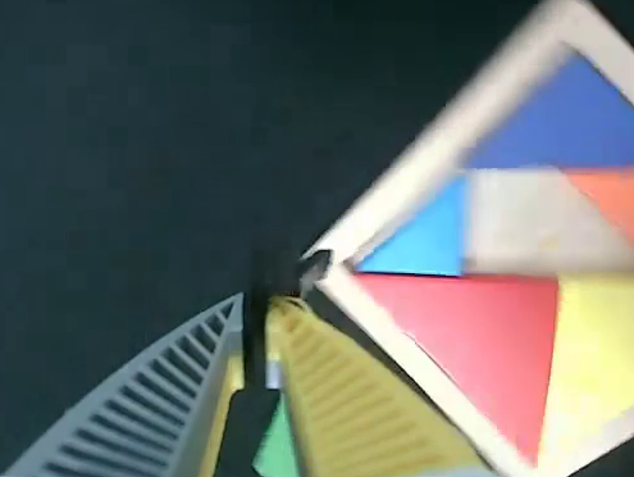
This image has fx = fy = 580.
Question: Estimate depth: the spot at (451, 95). (Unit: m)
Answer: 0.185

Question: Which one is closer up, the spot at (145, 301) or the spot at (446, 113)?
Answer: spot at (446, 113)

Question: How much distance separates the camera from the spot at (31, 55), in m?
Answer: 0.194

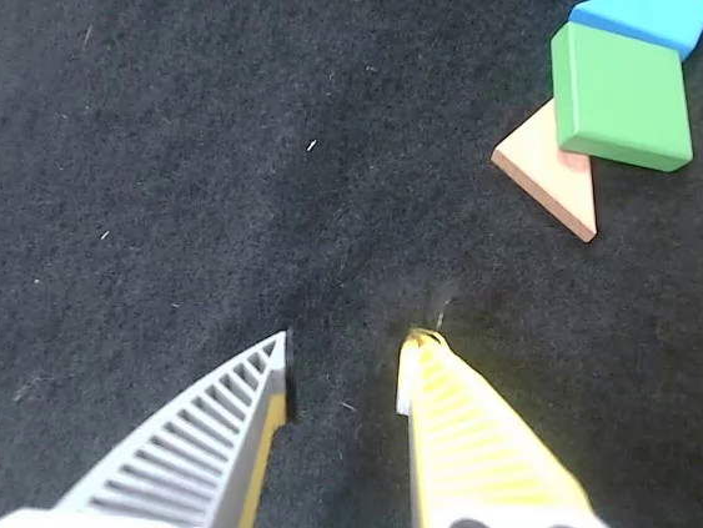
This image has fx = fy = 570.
Question: Estimate depth: the spot at (692, 15). (Unit: m)
Answer: 0.158

Question: Which one is closer up, the spot at (144, 15) or the spot at (400, 481)?
Answer: spot at (400, 481)

Question: How much distance separates the camera from the spot at (697, 326), in m?
Answer: 0.146

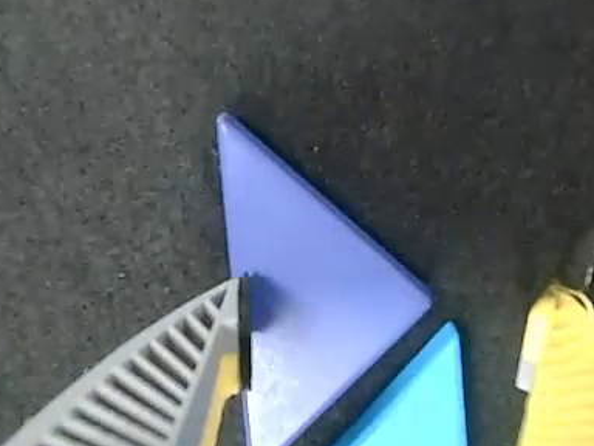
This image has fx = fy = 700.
Question: Estimate depth: the spot at (221, 237). (Unit: m)
Answer: 0.121

Question: How much distance separates the camera from the spot at (271, 443), in m?
Answer: 0.126

